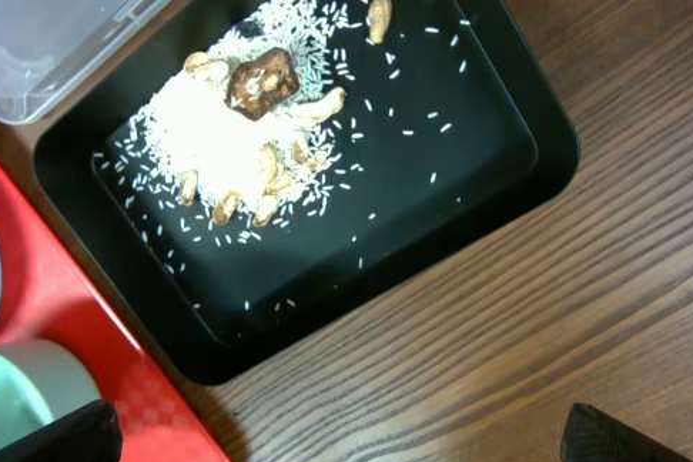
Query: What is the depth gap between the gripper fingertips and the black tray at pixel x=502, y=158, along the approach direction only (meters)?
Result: Still 0.198 meters.
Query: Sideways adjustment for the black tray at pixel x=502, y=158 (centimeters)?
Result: Probably 9.3 centimeters to the right.
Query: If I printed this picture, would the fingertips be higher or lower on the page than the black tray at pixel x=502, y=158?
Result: The fingertips are lower in the picture.
